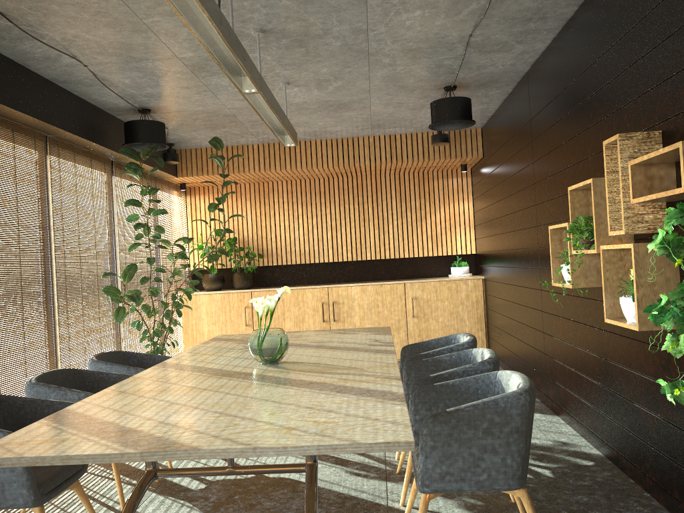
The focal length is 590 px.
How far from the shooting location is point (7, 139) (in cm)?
528

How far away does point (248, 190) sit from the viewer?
1015cm

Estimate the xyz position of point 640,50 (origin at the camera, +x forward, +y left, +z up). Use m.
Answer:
(3.60, -1.82, 1.25)

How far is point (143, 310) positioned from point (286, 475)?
11.7ft

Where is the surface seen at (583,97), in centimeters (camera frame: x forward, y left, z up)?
(460, -188, 124)

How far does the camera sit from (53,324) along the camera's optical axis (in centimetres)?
583

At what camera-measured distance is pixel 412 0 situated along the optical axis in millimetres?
4306

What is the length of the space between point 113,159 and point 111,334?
217cm

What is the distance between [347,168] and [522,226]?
10.7 feet

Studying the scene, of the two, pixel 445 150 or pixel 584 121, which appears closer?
pixel 584 121

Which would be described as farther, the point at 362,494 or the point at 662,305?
the point at 362,494

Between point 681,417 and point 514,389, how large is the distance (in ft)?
3.29

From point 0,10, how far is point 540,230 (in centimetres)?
498

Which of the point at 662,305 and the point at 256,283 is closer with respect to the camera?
the point at 662,305

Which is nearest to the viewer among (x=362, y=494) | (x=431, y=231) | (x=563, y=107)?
(x=362, y=494)

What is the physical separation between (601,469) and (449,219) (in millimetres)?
6017

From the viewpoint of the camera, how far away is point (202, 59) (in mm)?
5271

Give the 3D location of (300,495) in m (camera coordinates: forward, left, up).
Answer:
(4.16, 0.29, -1.68)

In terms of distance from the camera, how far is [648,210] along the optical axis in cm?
341

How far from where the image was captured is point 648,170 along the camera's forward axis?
3.28 m

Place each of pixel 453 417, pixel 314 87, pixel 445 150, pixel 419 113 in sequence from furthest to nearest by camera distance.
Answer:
pixel 445 150
pixel 419 113
pixel 314 87
pixel 453 417

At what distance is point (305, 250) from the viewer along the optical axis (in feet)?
33.1

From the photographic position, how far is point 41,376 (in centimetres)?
426
